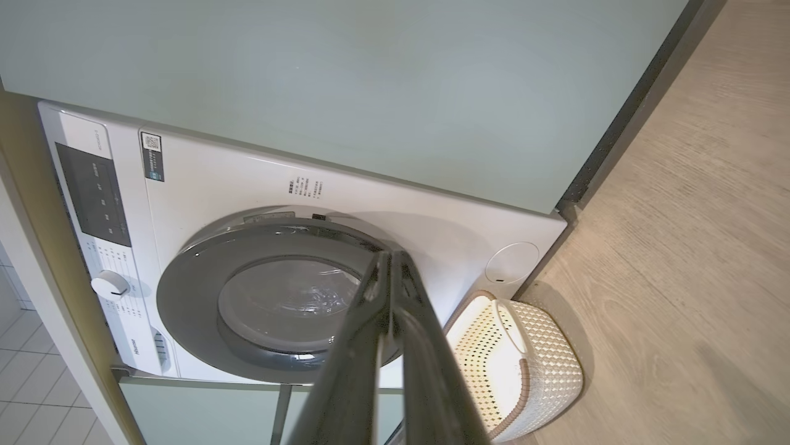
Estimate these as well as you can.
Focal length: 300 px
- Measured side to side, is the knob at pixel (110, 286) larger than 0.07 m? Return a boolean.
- False
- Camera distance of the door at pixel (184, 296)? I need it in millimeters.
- 513 mm
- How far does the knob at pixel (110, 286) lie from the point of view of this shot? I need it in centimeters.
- 48.5 cm
